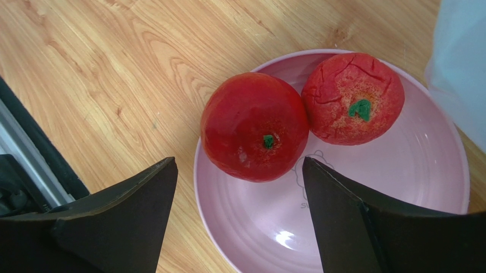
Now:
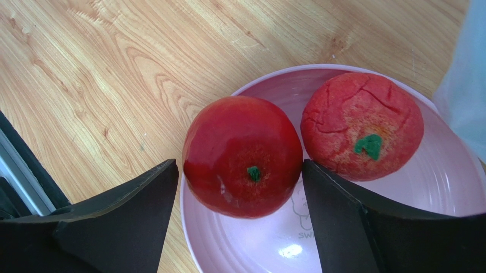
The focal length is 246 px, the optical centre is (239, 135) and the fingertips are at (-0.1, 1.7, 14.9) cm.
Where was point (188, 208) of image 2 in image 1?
[200, 177]
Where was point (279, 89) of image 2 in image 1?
[285, 72]
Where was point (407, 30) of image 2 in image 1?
[399, 24]
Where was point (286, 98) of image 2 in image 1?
[291, 81]
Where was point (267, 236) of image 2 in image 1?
[270, 203]
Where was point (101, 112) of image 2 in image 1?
[115, 92]
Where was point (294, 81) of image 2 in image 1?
[299, 66]
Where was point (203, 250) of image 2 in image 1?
[213, 218]
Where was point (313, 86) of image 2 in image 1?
[312, 69]
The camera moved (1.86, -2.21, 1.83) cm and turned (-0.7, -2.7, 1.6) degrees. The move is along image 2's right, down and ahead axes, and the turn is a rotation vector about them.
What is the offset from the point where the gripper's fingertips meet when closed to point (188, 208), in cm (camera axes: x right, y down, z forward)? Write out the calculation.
Match in image 1: (200, 177)
Lens distortion: small
With the camera's turn undone = (200, 177) rotated by (0.7, 2.7, -1.6) degrees = (213, 175)
Disparity in y = 175 − 208 = -33 px
Pixels from centre = 175 − 135 = 40 px
Depth = (focal length × move down − pixels from centre × move ahead) ÷ disparity = (246 × (-2.21) − 40 × 1.83) ÷ (-33) = (-543.66 − 73.2) ÷ (-33) = -616.86 ÷ (-33) = 18.7 cm
Right of the camera = (x − centre x) × depth ÷ focal length = (188 − 239) × 18.7 ÷ 246 = -3.9 cm
Down from the camera = (y − centre y) × depth ÷ focal length = (208 − 135) × 18.7 ÷ 246 = 5.5 cm
From the fingertips = (right, down, depth) − fingertips = (-3.9, 5.5, 18.7) − (-0.1, 1.7, 14.9) = (-3.8, 3.8, 3.8) cm
Would the fingertips close on that exact spot? no
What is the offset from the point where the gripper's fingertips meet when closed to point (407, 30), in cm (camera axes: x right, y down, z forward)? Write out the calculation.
Match in image 1: (399, 24)
Lens distortion: small
With the camera's turn undone = (399, 24) rotated by (0.7, 2.7, -1.6) degrees = (414, 12)
Disparity in y = 12 − 30 = -18 px
Pixels from centre = 12 − 135 = -123 px
Depth = (focal length × move down − pixels from centre × move ahead) ÷ disparity = (246 × (-2.21) − (-123) × 1.83) ÷ (-18) = (-543.66 − (-225.09)) ÷ (-18) = -318.57 ÷ (-18) = 17.7 cm
Right of the camera ≈ 12.2 cm
Down from the camera ≈ -7.7 cm
From the fingertips = (right, down, depth) − fingertips = (12.2, -7.7, 17.7) − (-0.1, 1.7, 14.9) = (12.3, -9.4, 2.8) cm
Would the fingertips close on that exact spot? no
